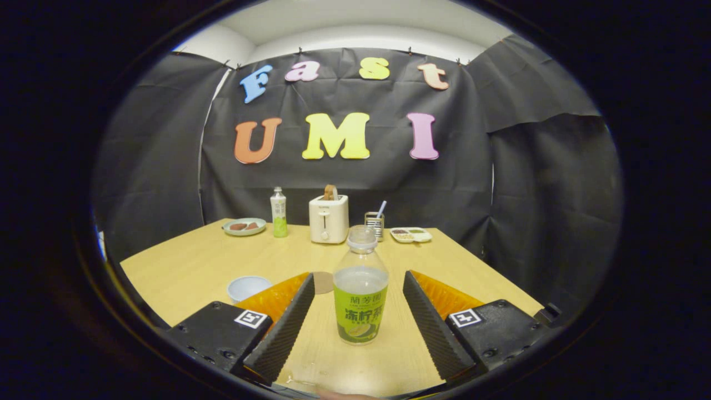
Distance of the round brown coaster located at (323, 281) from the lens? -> 35.2 centimetres
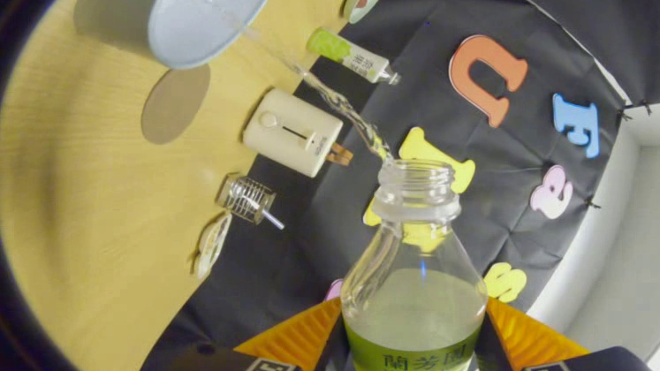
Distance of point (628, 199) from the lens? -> 111.4 centimetres
